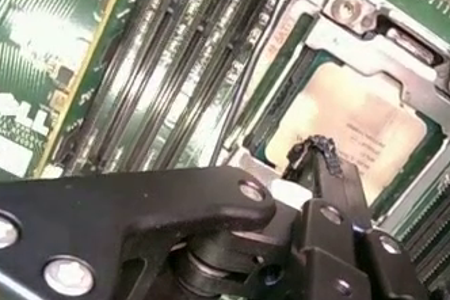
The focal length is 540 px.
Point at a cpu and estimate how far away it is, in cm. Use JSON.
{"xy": [374, 139], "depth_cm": 17.8}
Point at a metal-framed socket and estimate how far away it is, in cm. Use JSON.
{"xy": [357, 16], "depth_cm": 16.1}
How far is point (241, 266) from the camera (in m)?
0.116
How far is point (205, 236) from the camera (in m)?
0.111
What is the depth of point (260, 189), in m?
0.122
